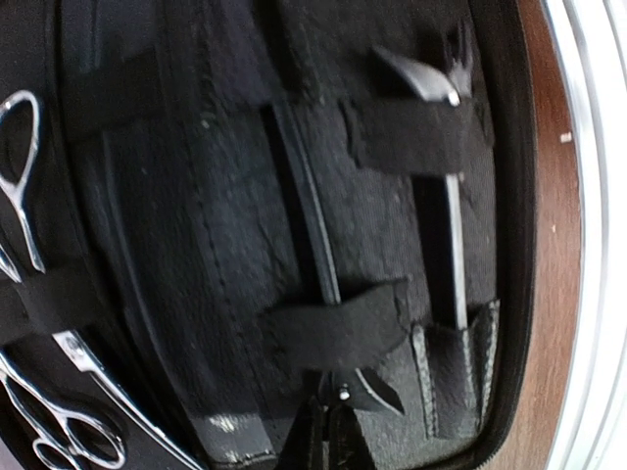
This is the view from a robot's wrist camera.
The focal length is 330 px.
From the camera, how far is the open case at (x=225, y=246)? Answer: roughly 79mm
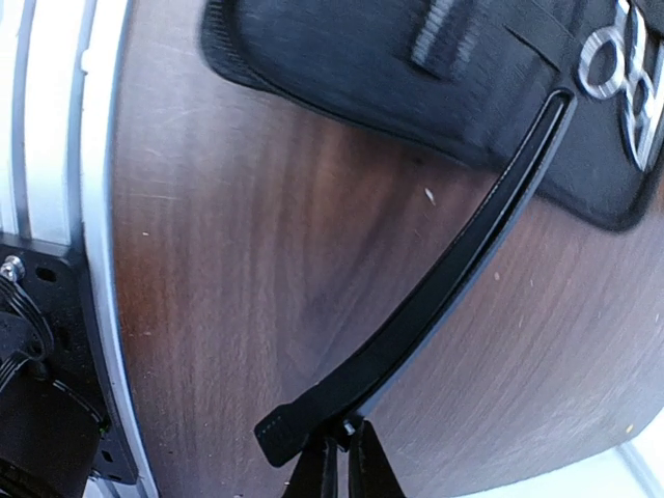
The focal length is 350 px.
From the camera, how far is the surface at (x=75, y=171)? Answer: roughly 106mm
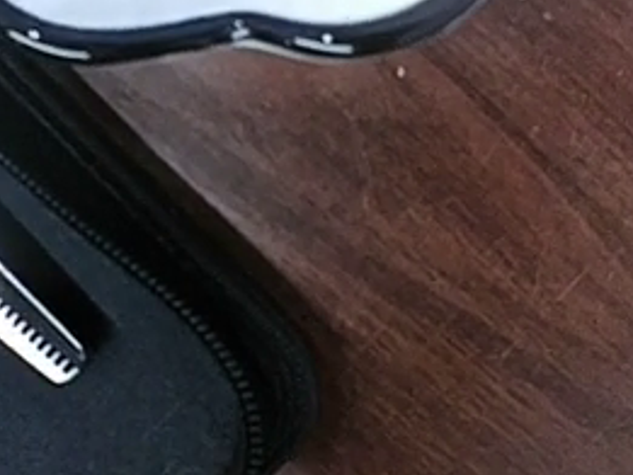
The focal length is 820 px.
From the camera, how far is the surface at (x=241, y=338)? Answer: roughly 124mm
